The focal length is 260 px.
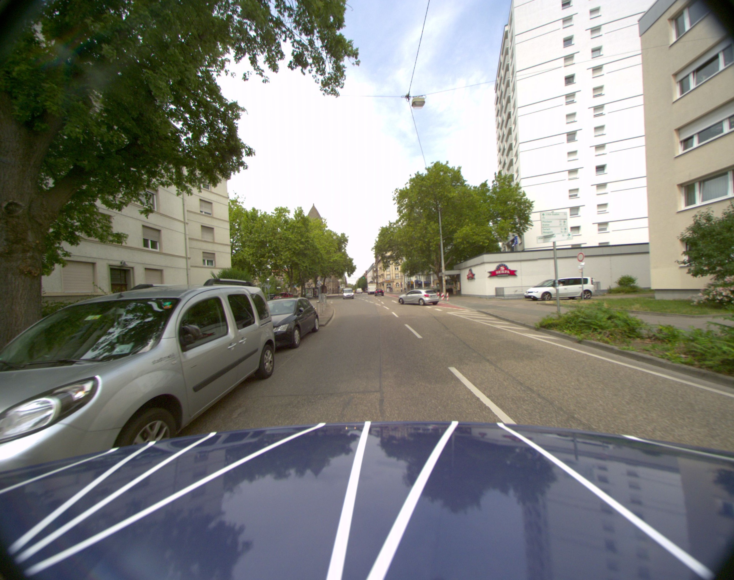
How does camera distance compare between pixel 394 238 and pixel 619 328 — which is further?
pixel 394 238

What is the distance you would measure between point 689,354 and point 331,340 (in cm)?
824

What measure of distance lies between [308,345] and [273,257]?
122ft

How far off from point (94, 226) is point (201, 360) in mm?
7448

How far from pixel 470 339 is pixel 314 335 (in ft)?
18.5

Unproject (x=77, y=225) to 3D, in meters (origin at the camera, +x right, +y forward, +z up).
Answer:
(-7.90, 6.99, 1.82)

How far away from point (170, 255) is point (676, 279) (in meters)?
32.0

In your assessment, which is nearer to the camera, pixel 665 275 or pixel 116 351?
pixel 116 351

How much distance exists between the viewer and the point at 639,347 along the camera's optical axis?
6.30 m

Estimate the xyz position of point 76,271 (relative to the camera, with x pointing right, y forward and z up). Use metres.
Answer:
(-15.65, 13.83, 1.13)

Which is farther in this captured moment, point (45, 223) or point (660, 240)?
point (660, 240)

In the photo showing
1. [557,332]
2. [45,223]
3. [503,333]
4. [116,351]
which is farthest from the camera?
[503,333]

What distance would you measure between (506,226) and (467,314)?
20.2 metres

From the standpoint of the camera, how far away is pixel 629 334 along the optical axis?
6346 millimetres

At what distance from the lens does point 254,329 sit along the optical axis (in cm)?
459

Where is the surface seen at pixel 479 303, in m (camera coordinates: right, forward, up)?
(10.31, 23.99, -0.96)

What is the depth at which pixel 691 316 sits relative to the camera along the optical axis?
30.9 feet

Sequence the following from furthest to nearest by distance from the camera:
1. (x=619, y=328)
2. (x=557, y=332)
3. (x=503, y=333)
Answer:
(x=503, y=333), (x=557, y=332), (x=619, y=328)

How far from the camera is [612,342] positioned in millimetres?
6355

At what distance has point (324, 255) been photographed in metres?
53.7

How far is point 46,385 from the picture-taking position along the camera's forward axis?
213 cm

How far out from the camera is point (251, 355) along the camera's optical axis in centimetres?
423

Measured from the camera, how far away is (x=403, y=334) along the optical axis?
32.9ft
